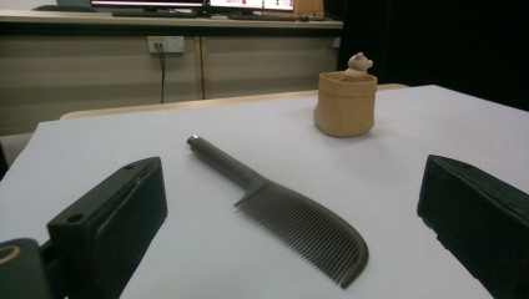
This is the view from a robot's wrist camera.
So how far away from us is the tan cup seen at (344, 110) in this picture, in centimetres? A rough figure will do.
35

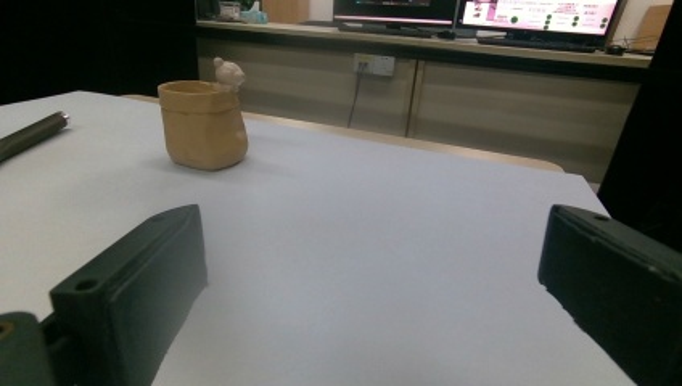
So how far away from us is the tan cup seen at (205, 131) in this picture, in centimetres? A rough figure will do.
34

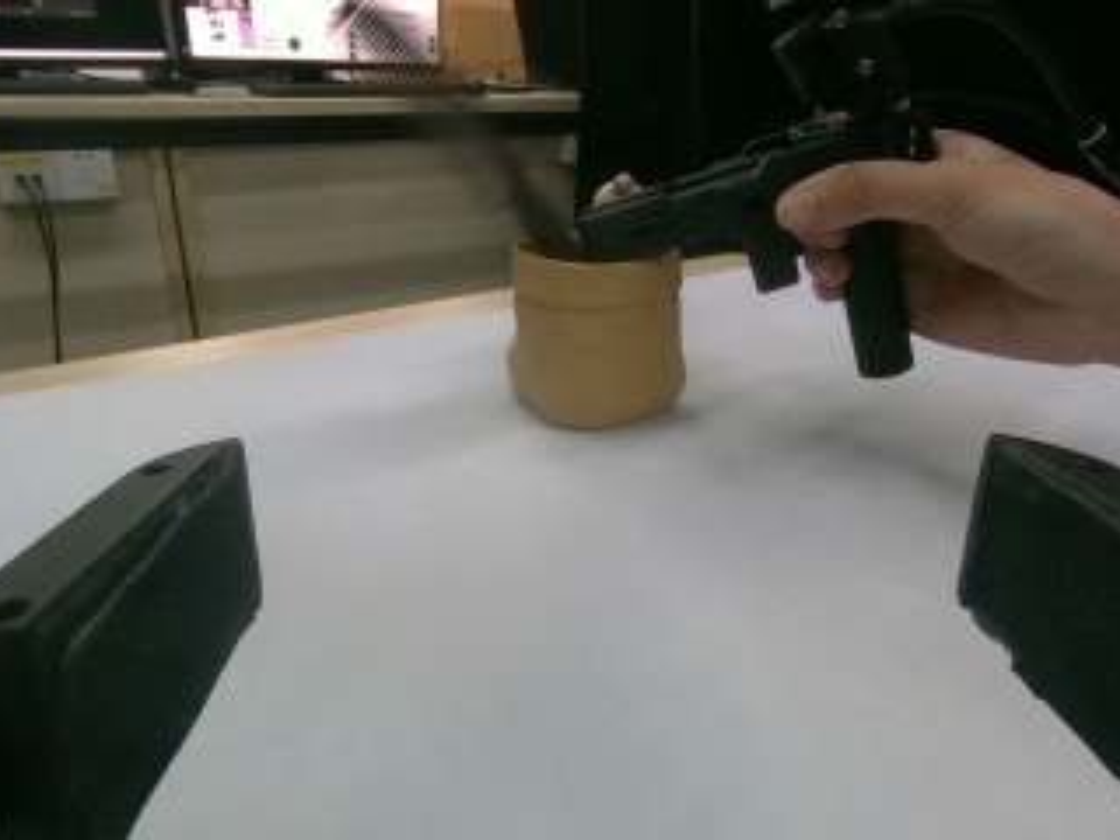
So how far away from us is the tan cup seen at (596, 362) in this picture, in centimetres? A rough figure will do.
33

